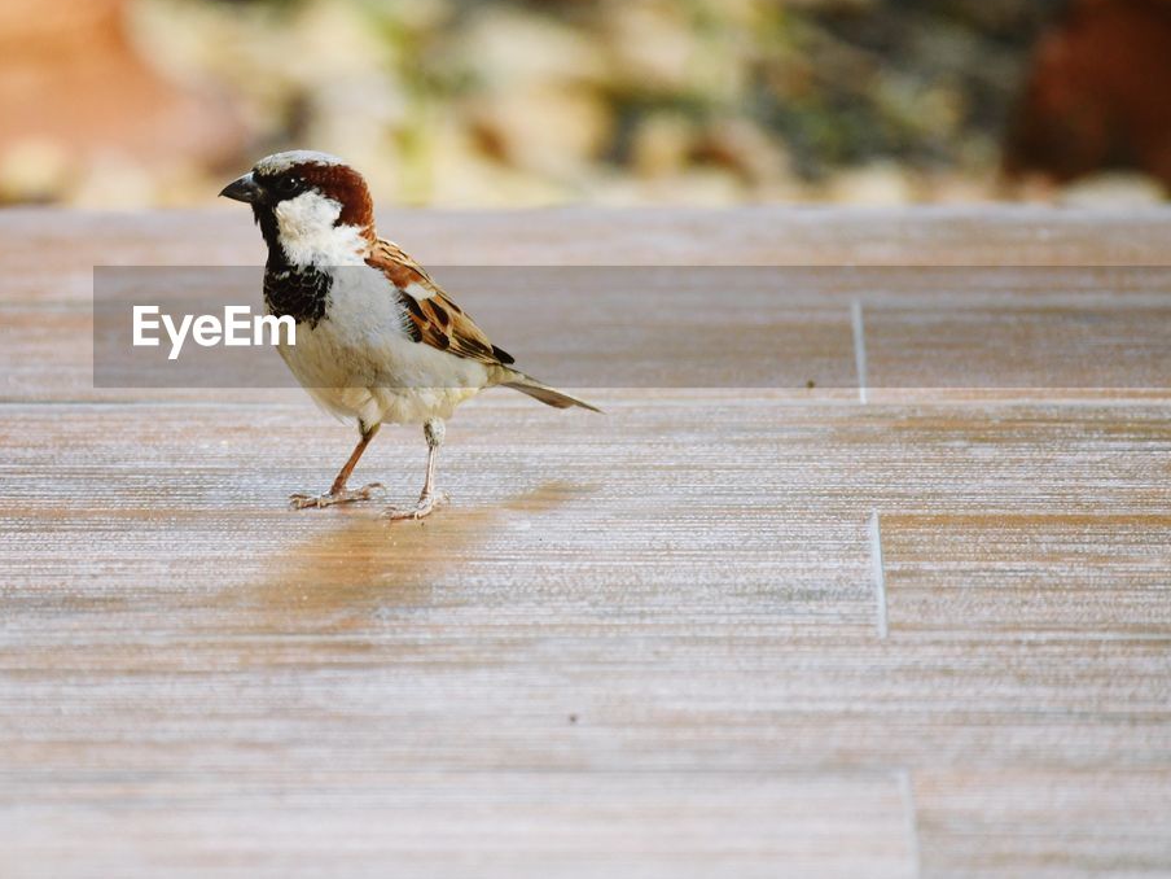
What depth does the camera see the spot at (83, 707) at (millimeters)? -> 966
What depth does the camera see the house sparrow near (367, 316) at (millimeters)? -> 1005
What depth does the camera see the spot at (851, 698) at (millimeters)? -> 973
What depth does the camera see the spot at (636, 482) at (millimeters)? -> 1103
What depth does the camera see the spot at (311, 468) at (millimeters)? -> 1117
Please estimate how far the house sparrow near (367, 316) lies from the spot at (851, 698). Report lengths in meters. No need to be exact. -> 0.20
